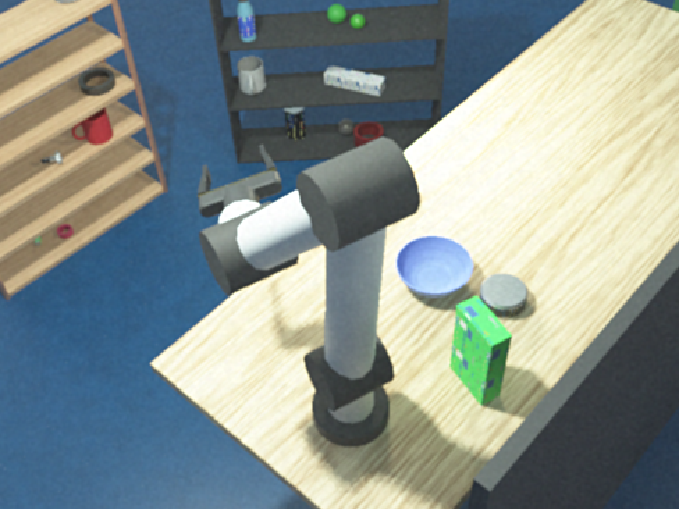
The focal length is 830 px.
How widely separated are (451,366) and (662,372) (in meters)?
0.361

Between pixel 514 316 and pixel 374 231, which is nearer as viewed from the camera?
pixel 374 231

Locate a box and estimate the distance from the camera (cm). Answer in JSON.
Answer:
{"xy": [479, 349], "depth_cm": 131.4}

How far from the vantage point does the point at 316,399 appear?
1.377 m

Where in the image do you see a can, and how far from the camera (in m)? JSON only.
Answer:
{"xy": [504, 295], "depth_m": 1.510}

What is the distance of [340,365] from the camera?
3.978ft

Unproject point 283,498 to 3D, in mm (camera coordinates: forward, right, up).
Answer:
(1994, -137, -594)

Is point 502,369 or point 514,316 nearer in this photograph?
point 502,369

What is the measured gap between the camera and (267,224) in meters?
1.045

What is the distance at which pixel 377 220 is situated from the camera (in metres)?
0.928

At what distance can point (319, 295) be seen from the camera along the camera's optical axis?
156.9 centimetres

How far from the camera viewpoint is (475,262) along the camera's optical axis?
1.611 meters

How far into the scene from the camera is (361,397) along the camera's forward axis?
127.8 centimetres

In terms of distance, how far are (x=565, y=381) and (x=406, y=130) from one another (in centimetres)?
204.4

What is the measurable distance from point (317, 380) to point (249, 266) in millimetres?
257

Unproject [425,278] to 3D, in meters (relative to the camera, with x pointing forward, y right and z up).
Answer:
(1.582, 0.162, -0.046)

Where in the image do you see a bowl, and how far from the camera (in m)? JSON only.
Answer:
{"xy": [433, 266], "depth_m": 1.602}

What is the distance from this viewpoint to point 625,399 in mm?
1257

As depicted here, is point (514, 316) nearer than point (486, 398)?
No

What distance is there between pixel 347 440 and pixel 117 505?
0.919 meters
